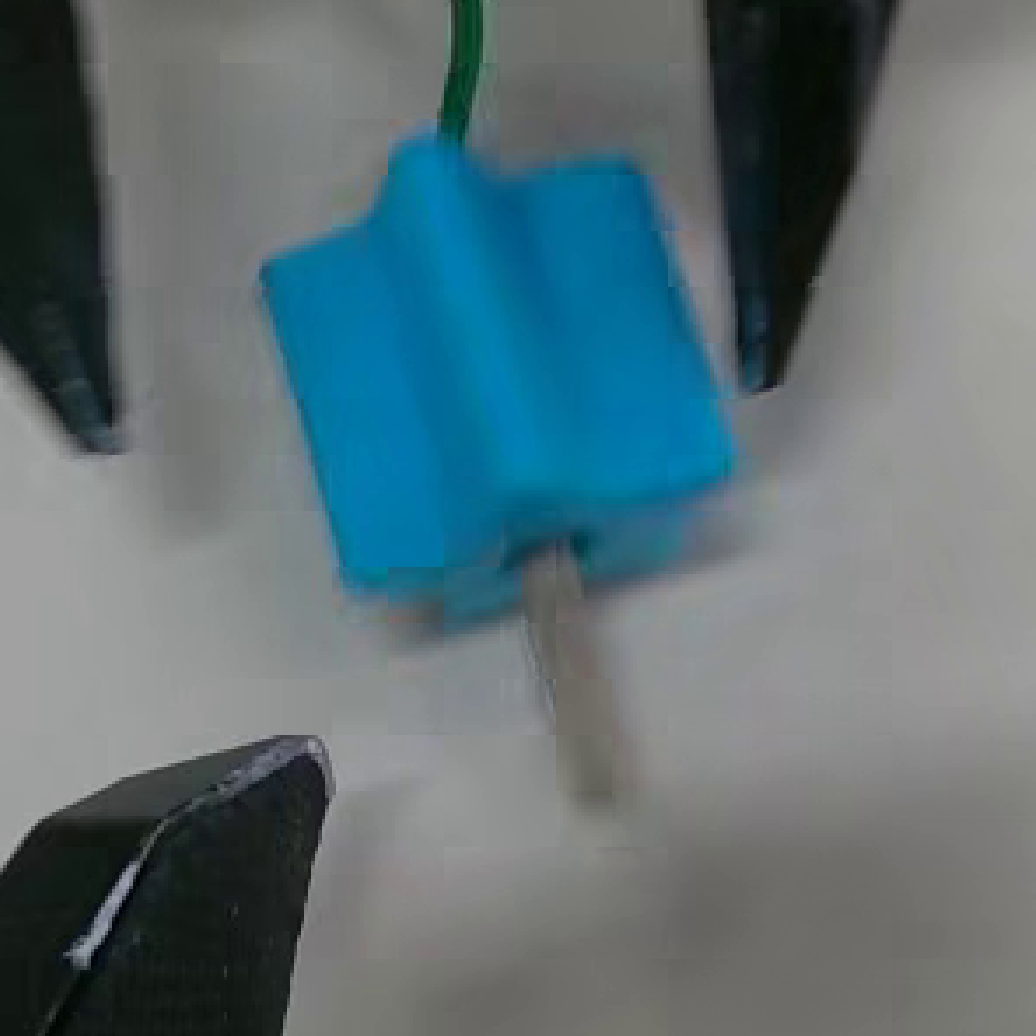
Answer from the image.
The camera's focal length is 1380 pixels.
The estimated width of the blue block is 3.2 centimetres.
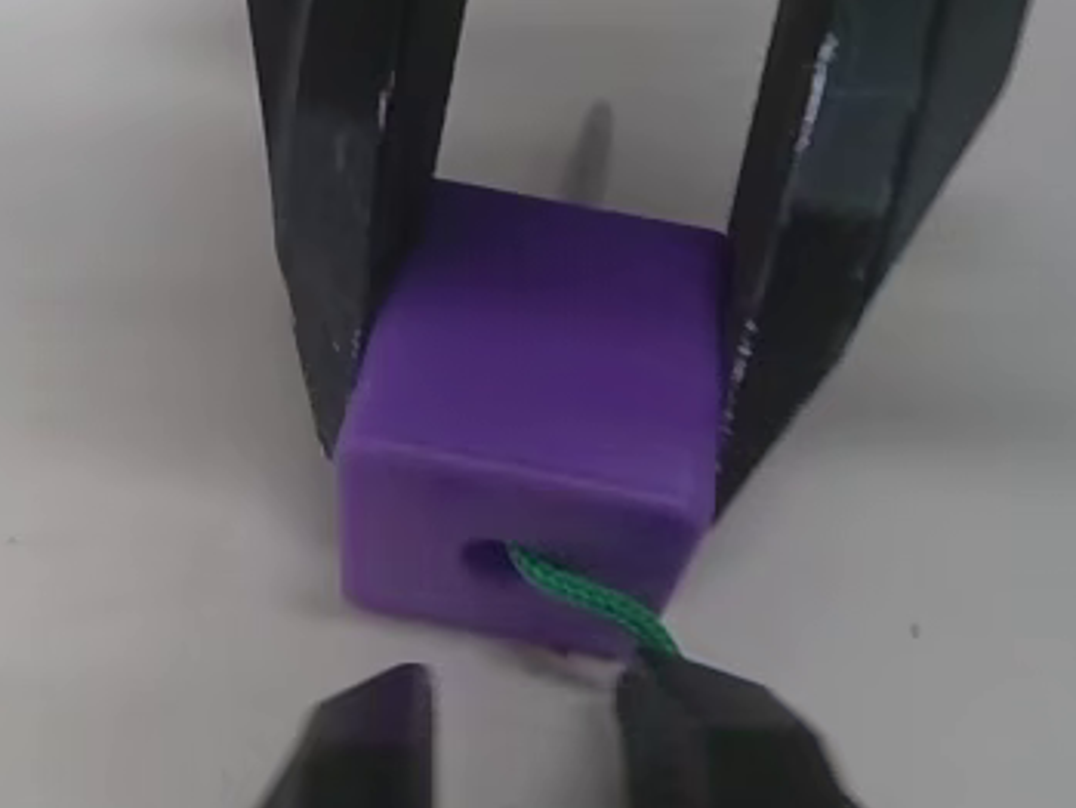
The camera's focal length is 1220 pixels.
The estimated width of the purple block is 2.8 centimetres.
